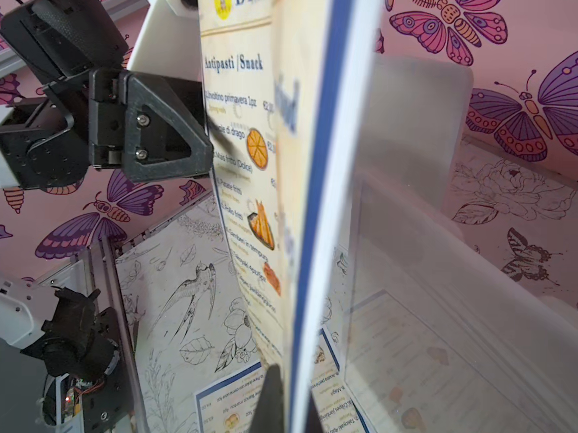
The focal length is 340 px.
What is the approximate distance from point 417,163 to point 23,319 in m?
0.53

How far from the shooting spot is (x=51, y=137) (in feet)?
0.89

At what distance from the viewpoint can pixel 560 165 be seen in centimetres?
56.8

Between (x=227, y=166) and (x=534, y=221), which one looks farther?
(x=534, y=221)

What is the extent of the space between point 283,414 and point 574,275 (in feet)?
1.75

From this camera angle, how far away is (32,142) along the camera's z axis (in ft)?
0.89

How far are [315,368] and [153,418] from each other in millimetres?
242

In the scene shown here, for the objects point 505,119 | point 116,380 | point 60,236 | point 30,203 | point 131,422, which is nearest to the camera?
point 131,422

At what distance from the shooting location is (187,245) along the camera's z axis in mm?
707

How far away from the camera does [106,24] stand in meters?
0.26

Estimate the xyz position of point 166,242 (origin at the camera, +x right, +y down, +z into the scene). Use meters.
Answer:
(-0.267, 0.050, 0.729)

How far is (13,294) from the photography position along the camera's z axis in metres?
0.44

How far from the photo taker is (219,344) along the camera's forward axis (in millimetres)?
539

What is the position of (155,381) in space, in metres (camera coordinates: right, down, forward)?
(-0.206, 0.235, 0.530)

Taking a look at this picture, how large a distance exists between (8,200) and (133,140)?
25.45 inches

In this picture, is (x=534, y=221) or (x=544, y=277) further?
(x=534, y=221)

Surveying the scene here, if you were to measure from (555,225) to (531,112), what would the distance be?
0.18 meters

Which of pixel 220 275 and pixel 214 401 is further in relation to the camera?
pixel 220 275

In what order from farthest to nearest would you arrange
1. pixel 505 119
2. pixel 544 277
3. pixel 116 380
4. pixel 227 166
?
pixel 505 119
pixel 116 380
pixel 544 277
pixel 227 166

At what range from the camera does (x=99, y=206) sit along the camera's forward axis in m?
0.76

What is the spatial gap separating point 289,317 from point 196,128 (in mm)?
143

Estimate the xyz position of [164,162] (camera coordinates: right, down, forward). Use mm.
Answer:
(-75, -30, 199)

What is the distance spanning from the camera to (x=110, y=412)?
1.669 feet
